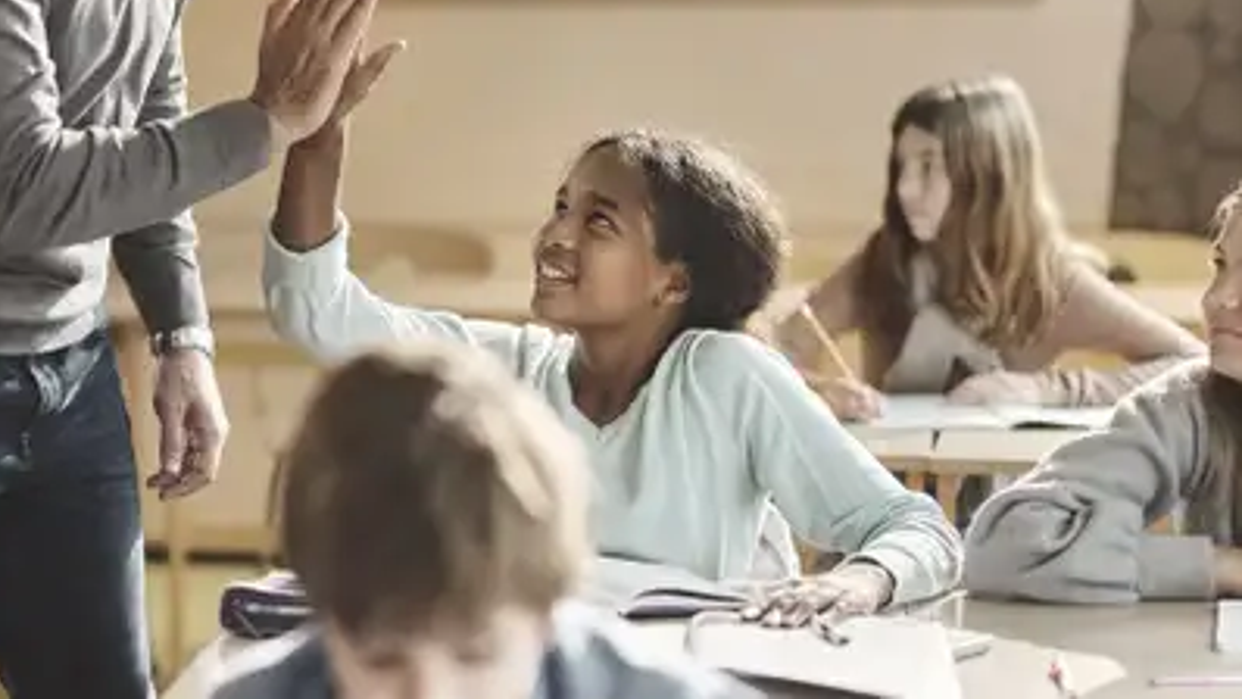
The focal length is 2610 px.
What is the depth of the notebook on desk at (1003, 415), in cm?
371.5
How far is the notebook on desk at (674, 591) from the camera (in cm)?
217.2
